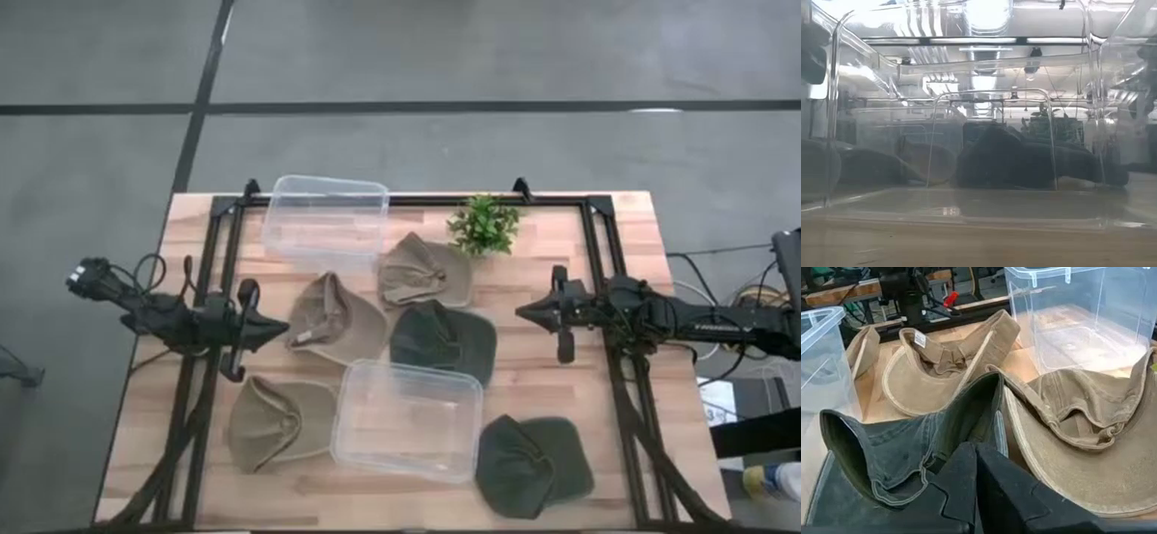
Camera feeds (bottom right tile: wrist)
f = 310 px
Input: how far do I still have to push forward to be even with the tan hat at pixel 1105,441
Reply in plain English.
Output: Approximately 0.166 metres.
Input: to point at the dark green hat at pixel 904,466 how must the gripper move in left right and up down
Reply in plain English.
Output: Go 0.059 metres to the left and 0.115 metres down.
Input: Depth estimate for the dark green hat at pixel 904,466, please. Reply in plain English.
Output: The camera is 0.326 metres from the dark green hat at pixel 904,466.
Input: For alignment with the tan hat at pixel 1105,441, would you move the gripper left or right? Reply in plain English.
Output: Right, that's it.
